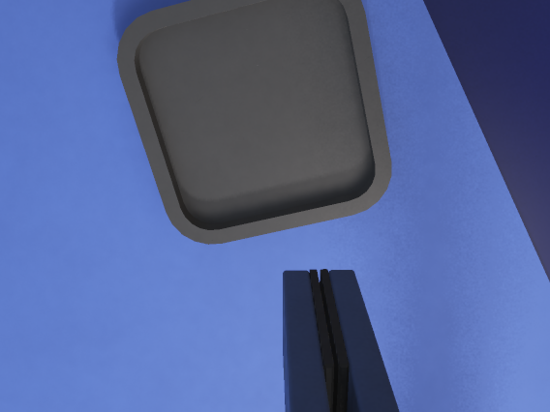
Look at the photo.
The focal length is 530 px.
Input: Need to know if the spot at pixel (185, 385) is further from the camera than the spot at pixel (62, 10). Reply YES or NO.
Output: YES
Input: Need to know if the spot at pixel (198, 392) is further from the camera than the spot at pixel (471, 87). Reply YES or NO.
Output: YES
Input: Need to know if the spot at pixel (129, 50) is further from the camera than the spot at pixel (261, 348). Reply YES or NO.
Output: NO
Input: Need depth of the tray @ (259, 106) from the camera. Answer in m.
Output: 0.220 m
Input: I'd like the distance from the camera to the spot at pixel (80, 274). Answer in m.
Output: 0.253 m
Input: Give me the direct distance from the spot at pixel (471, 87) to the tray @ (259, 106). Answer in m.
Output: 0.089 m
